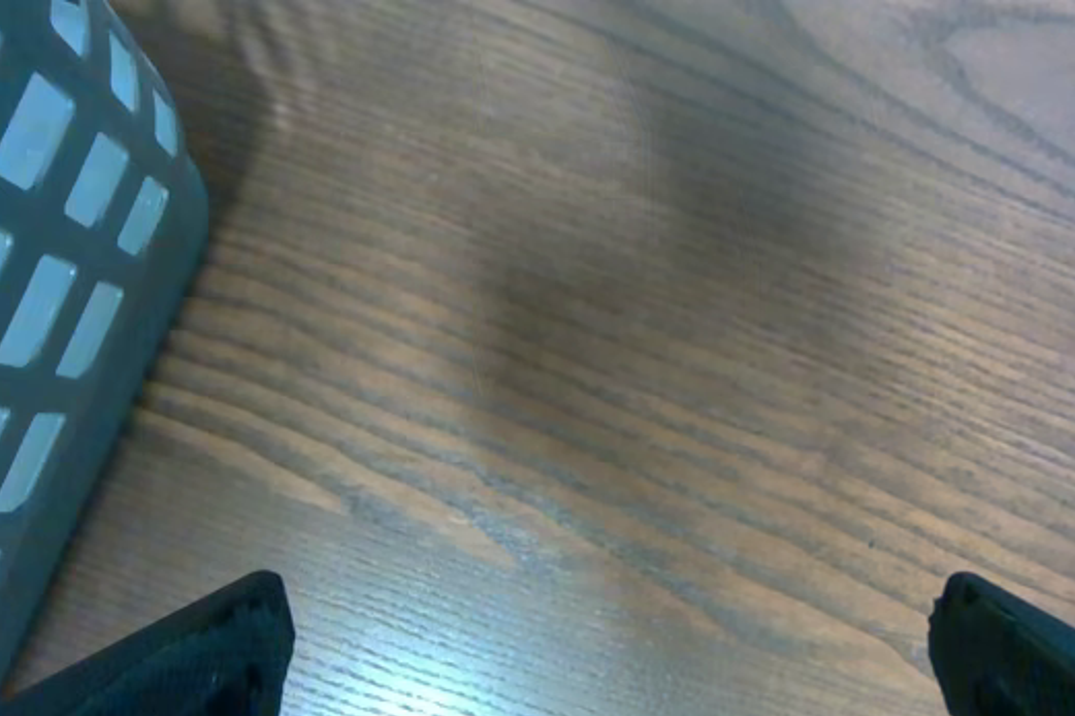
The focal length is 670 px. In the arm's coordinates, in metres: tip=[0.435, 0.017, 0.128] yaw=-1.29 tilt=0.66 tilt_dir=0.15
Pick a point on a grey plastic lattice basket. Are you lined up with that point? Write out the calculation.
Grey plastic lattice basket: at (75, 192)
Spot straight below the gripper: (563, 550)
Gap right in the image: about -0.119 m
Gap up in the image: about 0.084 m
Image right, in the arm's axes = (cos(yaw), sin(yaw)) = (cos(-1.29), sin(-1.29)) = (0.277, -0.961)
Image up, in the arm's axes = (-sin(yaw), cos(yaw)) = (0.961, 0.277)
Move = gap right * image right + gap up * image up = -0.119 * (0.277, -0.961) + 0.084 * (0.961, 0.277) = (0.048, 0.138) m
Goal = tip + move = (0.435, 0.017) + (0.048, 0.138) = (0.483, 0.155) m
Distance to move = sqrt(0.048^2 + 0.138^2) = 0.146 m
Lined up (within 0.02 m)? 0.146 >= 0.02, so no
